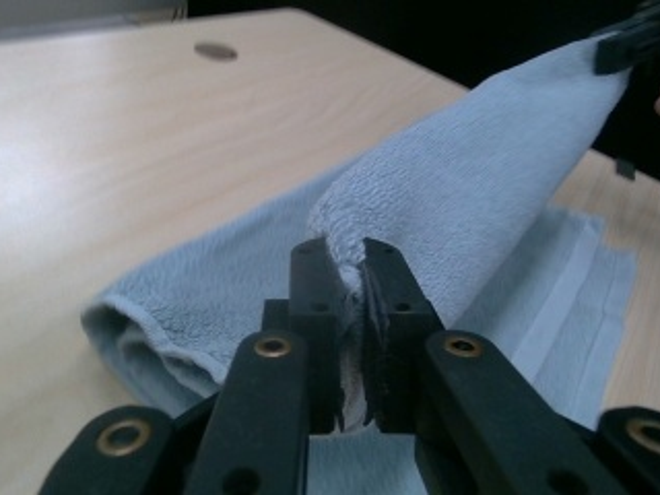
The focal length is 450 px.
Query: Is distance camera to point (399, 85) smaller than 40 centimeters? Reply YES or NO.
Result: NO
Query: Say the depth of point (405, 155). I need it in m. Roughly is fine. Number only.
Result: 0.20
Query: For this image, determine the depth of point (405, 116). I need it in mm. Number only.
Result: 498
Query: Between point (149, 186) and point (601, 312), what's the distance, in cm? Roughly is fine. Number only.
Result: 33
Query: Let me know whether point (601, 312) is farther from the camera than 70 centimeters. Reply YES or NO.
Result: NO
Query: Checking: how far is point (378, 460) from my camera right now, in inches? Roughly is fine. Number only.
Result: 8
